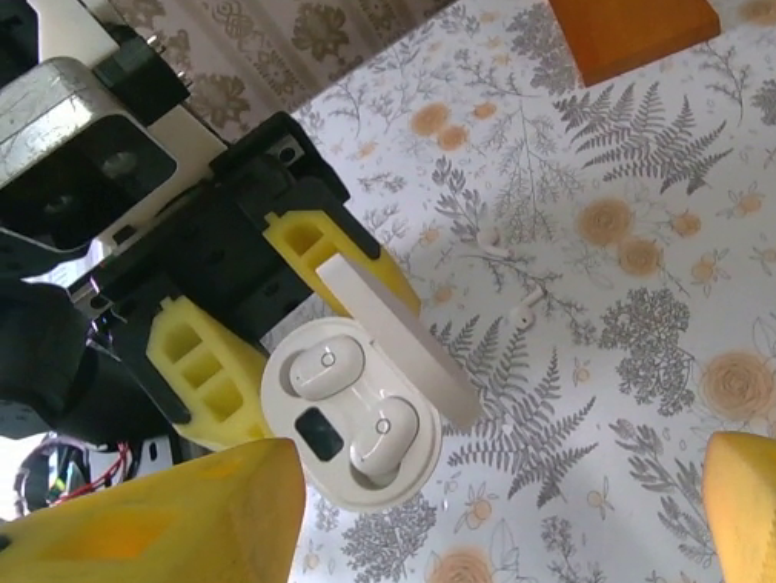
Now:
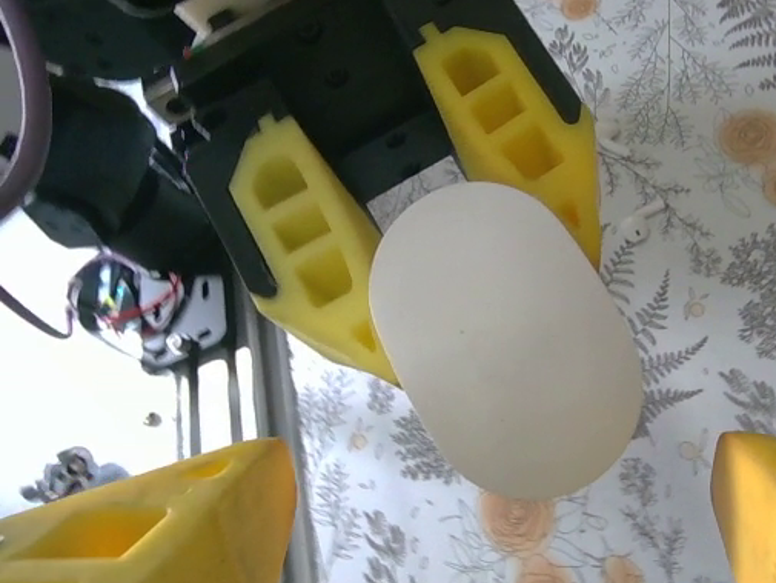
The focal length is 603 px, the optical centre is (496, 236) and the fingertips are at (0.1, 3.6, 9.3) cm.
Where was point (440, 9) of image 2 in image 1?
[276, 202]
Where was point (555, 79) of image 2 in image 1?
[360, 231]
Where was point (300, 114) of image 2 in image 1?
[191, 291]
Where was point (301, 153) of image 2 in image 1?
[195, 318]
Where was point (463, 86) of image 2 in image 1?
[300, 249]
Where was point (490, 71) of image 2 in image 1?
[317, 235]
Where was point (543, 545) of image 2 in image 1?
out of view
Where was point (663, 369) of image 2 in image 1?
[563, 433]
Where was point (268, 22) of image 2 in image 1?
[157, 232]
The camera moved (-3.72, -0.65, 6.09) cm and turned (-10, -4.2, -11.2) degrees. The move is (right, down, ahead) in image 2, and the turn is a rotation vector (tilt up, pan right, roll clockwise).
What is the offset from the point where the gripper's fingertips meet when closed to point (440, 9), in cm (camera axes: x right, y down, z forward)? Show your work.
Same point in image 1: (276, 202)
Lens distortion: small
With the camera's turn undone = (276, 202) rotated by (10, 4.2, 11.2) degrees = (340, 58)
Disparity in x = 340 − 440 = -100 px
Pixels from centre = 340 − 496 = -156 px
Depth = (focal length × move right − pixels from centre × move ahead) / disparity = (603 × (-3.72) − (-156) × 6.09) / (-100) = (-2243.16 − (-950.04)) / (-100) = -1293.12 / (-100) = 12.9 cm
Right of the camera = (x − centre x) × depth / focal length = (440 − 496) × 12.9 / 603 = -1.2 cm
Down from the camera = (y − centre y) × depth / focal length = (9 − 236) × 12.9 / 603 = -4.9 cm
Offset = (right, down, depth) − fingertips = (-1.2, -4.9, 12.9) − (0.1, 3.6, 9.3) = (-1.3, -8.5, 3.6) cm
Would closing now pinch that exact spot? no
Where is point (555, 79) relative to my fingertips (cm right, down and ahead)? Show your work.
Same point in image 1: (360, 231)
Lens distortion: small
With the camera's turn undone = (360, 231) rotated by (10, 4.2, 11.2) degrees = (417, 103)
Disparity in x = 417 − 555 = -138 px
Pixels from centre = 417 − 496 = -79 px
Depth = (focal length × move right − pixels from centre × move ahead) / disparity = (603 × (-3.72) − (-79) × 6.09) / (-138) = (-2243.16 − (-481.11)) / (-138) = -1762.05 / (-138) = 12.8 cm
Right of the camera = (x − centre x) × depth / focal length = (555 − 496) × 12.8 / 603 = 1.3 cm
Down from the camera = (y − centre y) × depth / focal length = (79 − 236) × 12.8 / 603 = -3.3 cm
Offset = (right, down, depth) − fingertips = (1.3, -3.3, 12.8) − (0.1, 3.6, 9.3) = (1.2, -6.9, 3.5) cm
Would closing now pinch that exact spot? no
